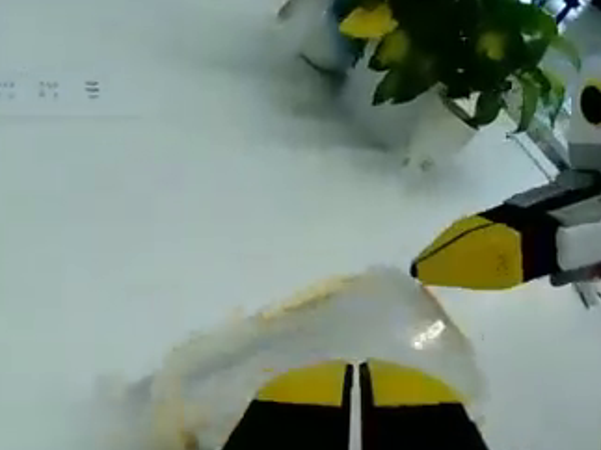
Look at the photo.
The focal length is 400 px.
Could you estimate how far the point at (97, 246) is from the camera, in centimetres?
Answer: around 22.6 cm
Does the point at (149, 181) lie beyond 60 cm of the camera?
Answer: no
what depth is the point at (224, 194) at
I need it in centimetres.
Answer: around 31.8 cm
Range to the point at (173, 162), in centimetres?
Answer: around 30.9 cm
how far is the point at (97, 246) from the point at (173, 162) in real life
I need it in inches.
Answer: around 4.3 in
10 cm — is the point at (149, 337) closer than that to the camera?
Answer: no
